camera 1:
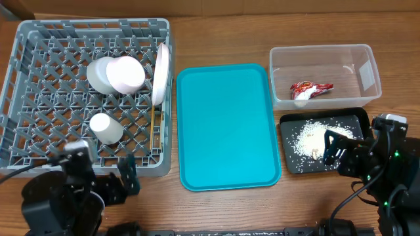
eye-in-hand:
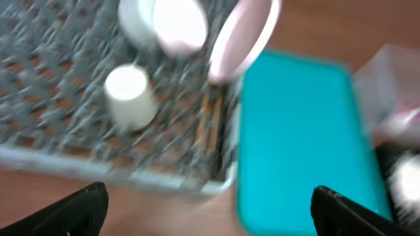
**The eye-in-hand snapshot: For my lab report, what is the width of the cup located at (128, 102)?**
6.7 cm.

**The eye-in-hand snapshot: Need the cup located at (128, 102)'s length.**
10.9 cm.

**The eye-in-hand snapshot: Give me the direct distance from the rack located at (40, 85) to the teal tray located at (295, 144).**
50.8 cm.

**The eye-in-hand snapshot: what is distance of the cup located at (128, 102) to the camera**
30.1 cm.

